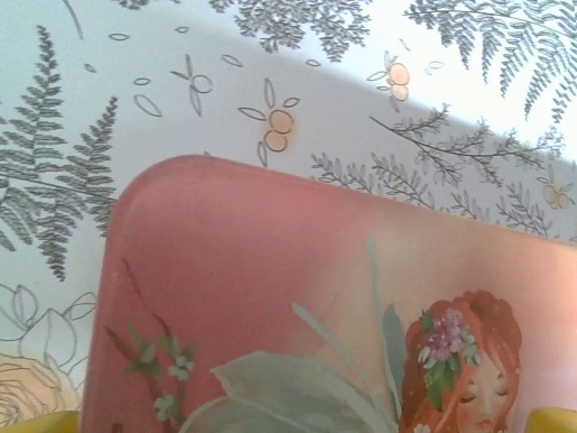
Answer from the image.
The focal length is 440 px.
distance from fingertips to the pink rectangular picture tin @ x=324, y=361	1.0 in
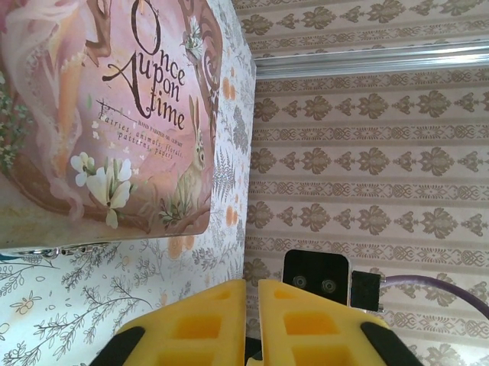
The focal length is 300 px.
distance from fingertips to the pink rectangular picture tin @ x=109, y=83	4.1 in
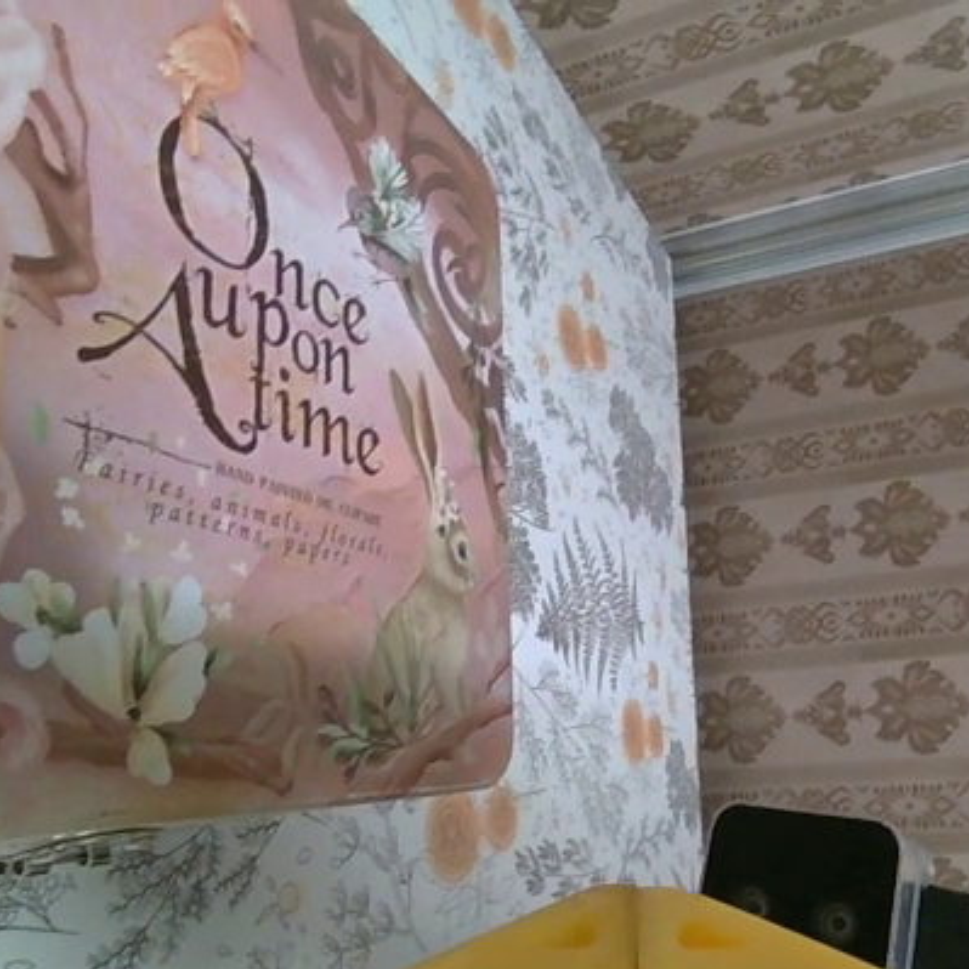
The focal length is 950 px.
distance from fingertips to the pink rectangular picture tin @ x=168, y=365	4.7 in
